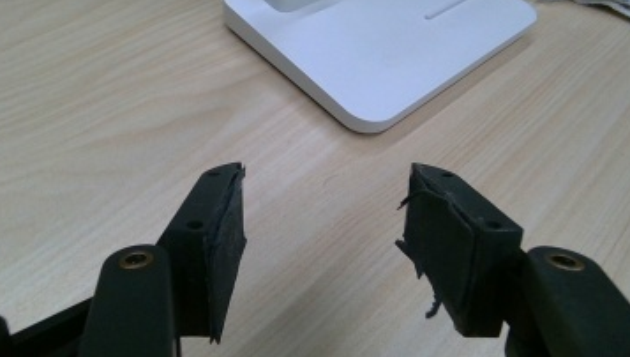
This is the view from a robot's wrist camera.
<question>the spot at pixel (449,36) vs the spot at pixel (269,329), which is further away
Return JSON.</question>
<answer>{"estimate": "spot at pixel (449,36)"}</answer>
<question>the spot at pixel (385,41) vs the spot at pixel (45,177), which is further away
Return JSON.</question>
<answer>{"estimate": "spot at pixel (385,41)"}</answer>
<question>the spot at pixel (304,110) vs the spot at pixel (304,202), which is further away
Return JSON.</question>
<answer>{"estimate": "spot at pixel (304,110)"}</answer>
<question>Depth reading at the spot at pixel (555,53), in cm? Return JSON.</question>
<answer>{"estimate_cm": 24.8}</answer>
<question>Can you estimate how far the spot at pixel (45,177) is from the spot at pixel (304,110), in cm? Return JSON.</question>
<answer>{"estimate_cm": 11.5}</answer>
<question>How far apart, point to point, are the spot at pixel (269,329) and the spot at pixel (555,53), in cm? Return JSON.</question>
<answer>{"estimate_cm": 24.3}</answer>
